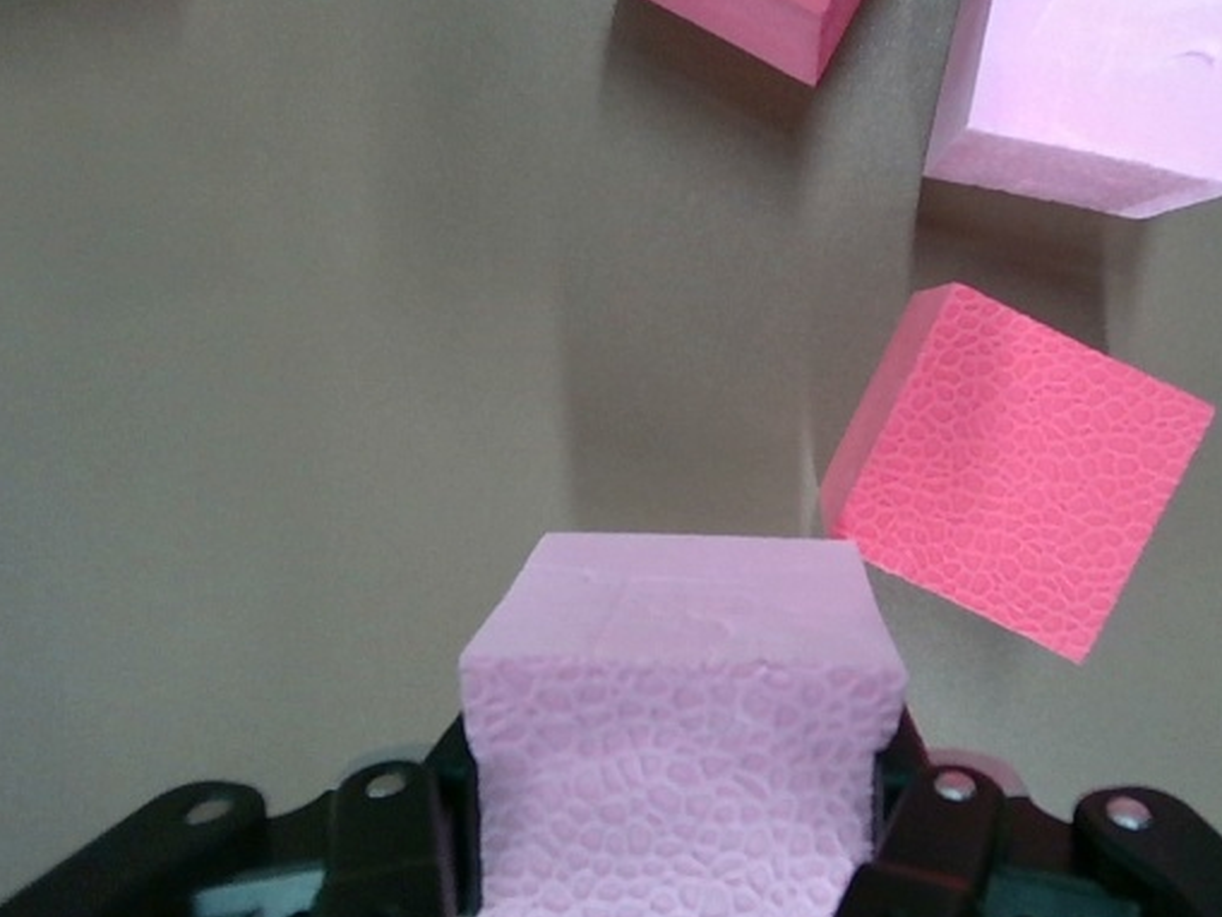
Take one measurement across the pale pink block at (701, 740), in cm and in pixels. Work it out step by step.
Physical size ~ 5.6 cm
Edge pixels: (471, 740), (887, 740)
Apparent size = 887 - 471 = 416 px
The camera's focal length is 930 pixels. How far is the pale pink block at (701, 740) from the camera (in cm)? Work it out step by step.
Distance = focal length * physical size / apparent size = 930 * 5.6 / 416 = 12.5 cm
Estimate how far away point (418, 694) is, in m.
0.262
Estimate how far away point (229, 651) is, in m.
0.263
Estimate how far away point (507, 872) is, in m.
0.127
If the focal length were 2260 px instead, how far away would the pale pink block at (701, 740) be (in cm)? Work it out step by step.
Distance = focal length * physical size / apparent size = 2260 * 5.6 / 416 = 30.4 cm
